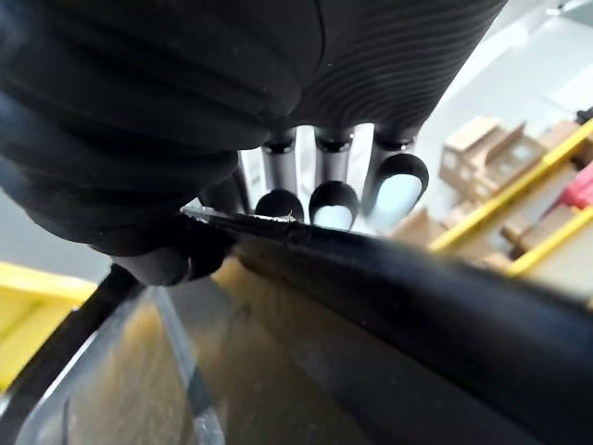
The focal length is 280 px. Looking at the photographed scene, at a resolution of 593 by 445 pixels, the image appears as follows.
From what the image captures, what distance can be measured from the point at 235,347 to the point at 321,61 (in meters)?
0.072

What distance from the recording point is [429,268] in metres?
0.047

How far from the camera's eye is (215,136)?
5.7 cm

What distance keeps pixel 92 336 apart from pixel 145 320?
45 mm

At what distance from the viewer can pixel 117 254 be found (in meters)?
0.069

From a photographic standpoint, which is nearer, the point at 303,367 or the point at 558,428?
the point at 558,428

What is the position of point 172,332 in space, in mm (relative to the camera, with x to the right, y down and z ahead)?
(-36, 31, 88)

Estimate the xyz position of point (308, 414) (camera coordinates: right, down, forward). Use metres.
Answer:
(0.004, 0.037, 0.057)

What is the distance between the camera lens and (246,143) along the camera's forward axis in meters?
0.064

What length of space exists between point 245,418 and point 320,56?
8.4 cm

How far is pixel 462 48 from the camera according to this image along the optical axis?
6.6 cm

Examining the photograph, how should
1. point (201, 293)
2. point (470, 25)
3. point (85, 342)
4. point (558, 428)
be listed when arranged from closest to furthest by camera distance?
point (558, 428) < point (470, 25) < point (201, 293) < point (85, 342)

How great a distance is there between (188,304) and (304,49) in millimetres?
75

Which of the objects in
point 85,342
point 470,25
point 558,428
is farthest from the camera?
point 85,342

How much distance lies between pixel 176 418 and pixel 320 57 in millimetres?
99

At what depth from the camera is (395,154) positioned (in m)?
0.105

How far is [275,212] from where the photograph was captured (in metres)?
0.124

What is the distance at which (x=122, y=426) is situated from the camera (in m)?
0.086

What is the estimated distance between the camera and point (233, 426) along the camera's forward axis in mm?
68

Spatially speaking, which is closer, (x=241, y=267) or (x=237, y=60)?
(x=237, y=60)

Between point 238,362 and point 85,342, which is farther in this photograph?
point 85,342

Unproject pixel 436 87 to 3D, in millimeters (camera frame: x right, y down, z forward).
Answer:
(41, -40, 77)
